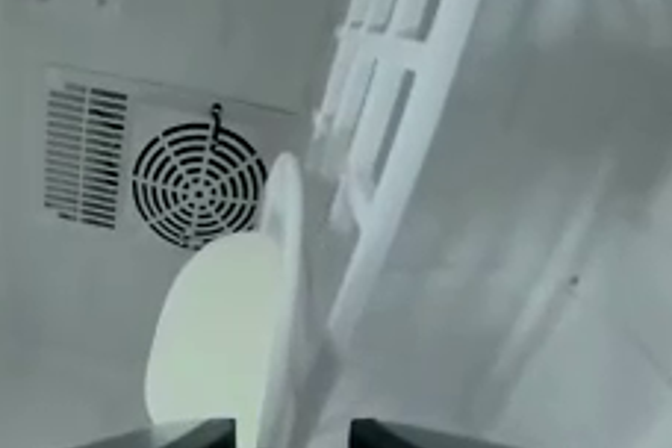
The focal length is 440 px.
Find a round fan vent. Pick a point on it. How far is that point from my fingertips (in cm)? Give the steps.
Where the fingertips would meet: at (255, 419), depth ≈ 10.7 cm
Round fan vent: at (198, 178), depth ≈ 25.0 cm
Ahead = object depth − fingertip depth = 25.0 − 10.7 = 14.3 cm
Right of the fingertips ≈ -4.1 cm
Down from the fingertips ≈ -7.1 cm
Straight-line distance = √(ahead² + right² + down²) = √(14.3² + (-4.1)² + (-7.1)²) = 16.5 cm
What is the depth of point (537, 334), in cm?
29.9
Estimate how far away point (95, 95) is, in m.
0.235
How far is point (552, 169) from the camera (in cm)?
26.6
